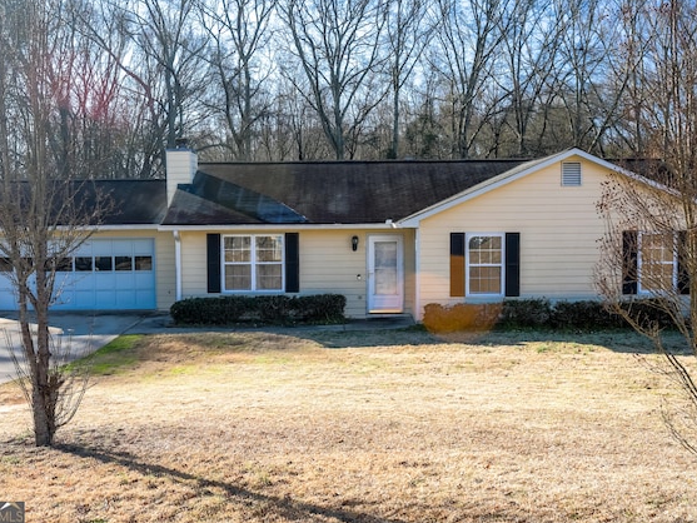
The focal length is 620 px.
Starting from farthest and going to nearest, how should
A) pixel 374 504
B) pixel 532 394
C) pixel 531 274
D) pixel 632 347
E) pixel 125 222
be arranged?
pixel 125 222 > pixel 531 274 > pixel 632 347 > pixel 532 394 > pixel 374 504

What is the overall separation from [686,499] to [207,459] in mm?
3662

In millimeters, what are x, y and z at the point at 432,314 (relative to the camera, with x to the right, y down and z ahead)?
(1926, 1222, 14324)

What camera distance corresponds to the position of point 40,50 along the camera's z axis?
573cm

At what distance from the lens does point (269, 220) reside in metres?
16.3

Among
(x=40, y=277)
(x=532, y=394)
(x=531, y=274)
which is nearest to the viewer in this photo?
(x=40, y=277)

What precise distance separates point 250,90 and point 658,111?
3157 centimetres

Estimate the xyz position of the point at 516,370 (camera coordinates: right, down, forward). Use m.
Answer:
(2.69, 1.76, 10.02)

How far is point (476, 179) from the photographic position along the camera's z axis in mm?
19033

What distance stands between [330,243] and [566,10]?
20254mm

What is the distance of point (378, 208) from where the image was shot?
17.1m

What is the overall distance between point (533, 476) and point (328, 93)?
30471 millimetres

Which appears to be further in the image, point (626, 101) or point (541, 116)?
point (541, 116)

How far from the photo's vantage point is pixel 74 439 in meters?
5.93

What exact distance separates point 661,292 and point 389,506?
235cm

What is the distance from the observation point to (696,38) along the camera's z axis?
3.65 metres

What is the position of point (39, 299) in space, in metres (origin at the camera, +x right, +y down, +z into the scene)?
(-2.83, 0.35, 5.69)

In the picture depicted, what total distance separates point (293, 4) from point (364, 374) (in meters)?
27.5

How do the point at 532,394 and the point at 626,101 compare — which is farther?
the point at 532,394

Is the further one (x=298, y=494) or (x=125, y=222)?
(x=125, y=222)

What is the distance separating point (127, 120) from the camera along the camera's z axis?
101ft

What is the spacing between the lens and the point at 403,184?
1871 cm

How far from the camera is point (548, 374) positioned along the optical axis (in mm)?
9666
